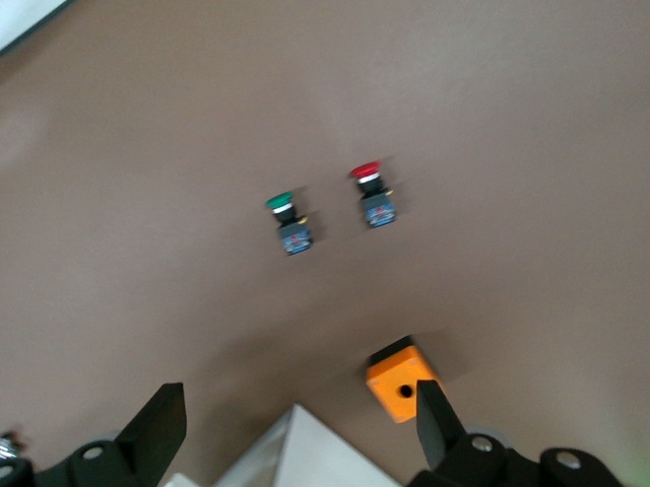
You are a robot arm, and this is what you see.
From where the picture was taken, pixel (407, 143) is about 49.4 centimeters away.
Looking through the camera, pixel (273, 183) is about 52.8 centimeters away.
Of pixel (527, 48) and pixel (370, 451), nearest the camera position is pixel (527, 48).
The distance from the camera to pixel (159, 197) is 55.2 centimeters.
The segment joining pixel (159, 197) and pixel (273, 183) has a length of 16.6 centimeters.
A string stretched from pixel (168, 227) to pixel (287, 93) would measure 25.4 centimeters.
